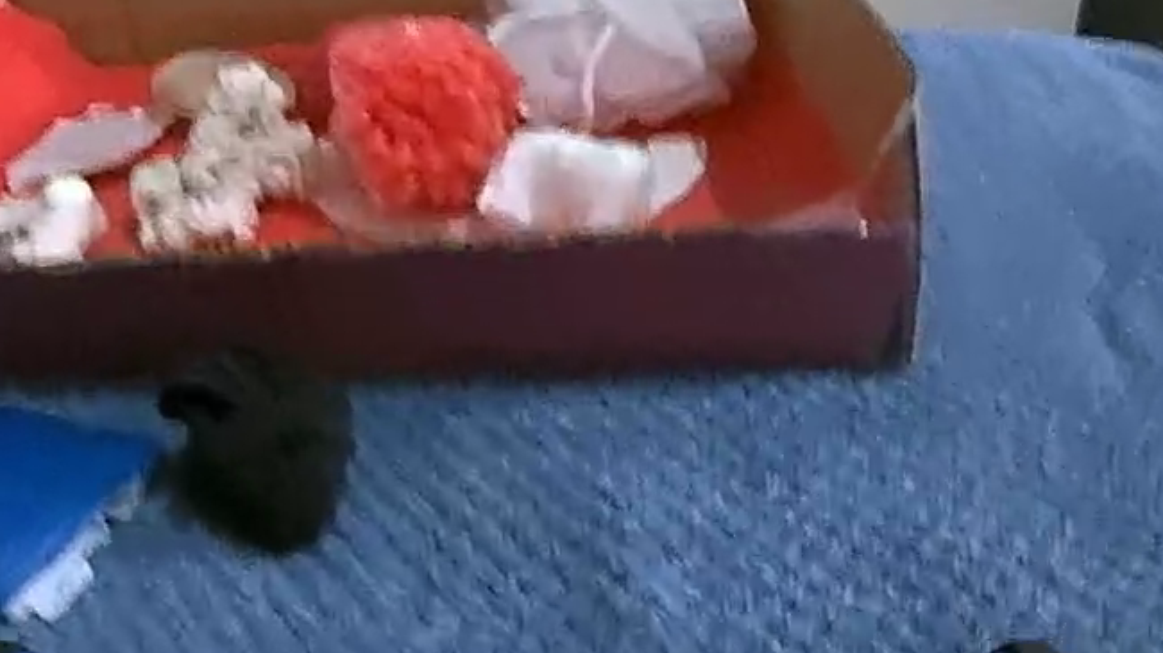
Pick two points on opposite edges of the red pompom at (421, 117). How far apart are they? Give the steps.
Actual size ≈ 5.5 cm
Edges: (325, 122), (522, 112)
Size in the image = sqrt((522 - 325)^2 + (122 - 112)^2) = 197 px
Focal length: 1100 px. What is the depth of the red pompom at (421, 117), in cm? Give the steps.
Distance = focal length * actual size / size in the image = 1100 * 5.5 / 197 = 30.7 cm
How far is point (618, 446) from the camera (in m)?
0.23
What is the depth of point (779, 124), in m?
0.33
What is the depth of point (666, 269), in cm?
22.6
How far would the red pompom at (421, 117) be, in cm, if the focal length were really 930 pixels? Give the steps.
Distance = focal length * actual size / size in the image = 930 * 5.5 / 197 = 26.0 cm
